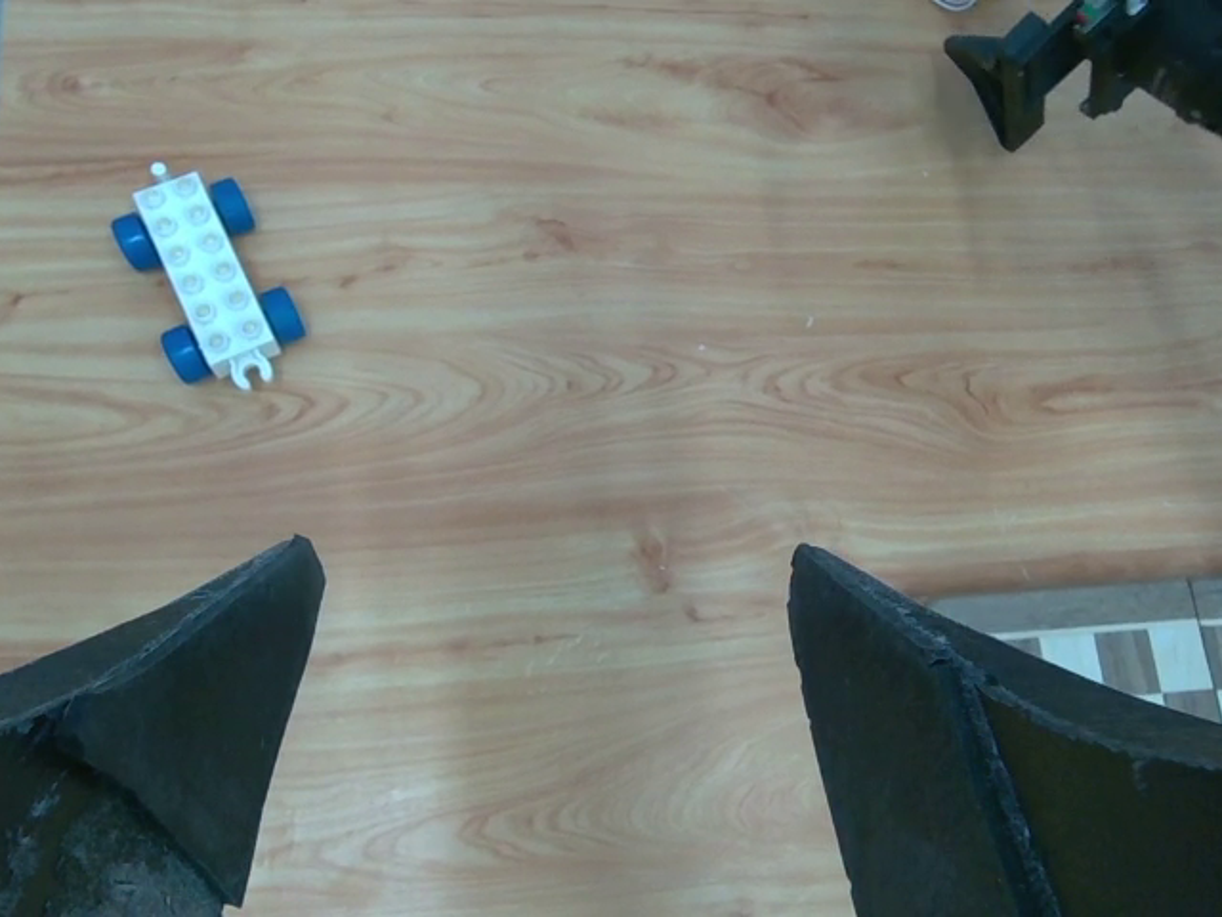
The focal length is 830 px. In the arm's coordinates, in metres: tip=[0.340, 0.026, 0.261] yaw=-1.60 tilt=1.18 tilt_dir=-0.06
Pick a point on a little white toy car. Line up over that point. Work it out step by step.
Little white toy car: pixel (241, 329)
Where the gripper would land: (501, 653)
Gap right in the image ≈ -0.126 m
Gap up in the image ≈ 0.141 m
Image right, in the arm's axes = (cos(yaw), sin(yaw)) = (cos(-1.60), sin(-1.60)) = (-0.029, -1.000)
Image up, in the arm's axes = (-sin(yaw), cos(yaw)) = (1.000, -0.029)
Move = gap right × image right + gap up × image up = -0.126 × (-0.029, -1.000) + 0.141 × (1.000, -0.029) = (0.145, 0.122) m
Goal = tip + move = (0.340, 0.026) + (0.145, 0.122) = (0.485, 0.148) m
Distance to move = √(0.145² + 0.122²) = 0.189 m
Lined up already (within 0.02 m)? 0.189 ≥ 0.02, so no
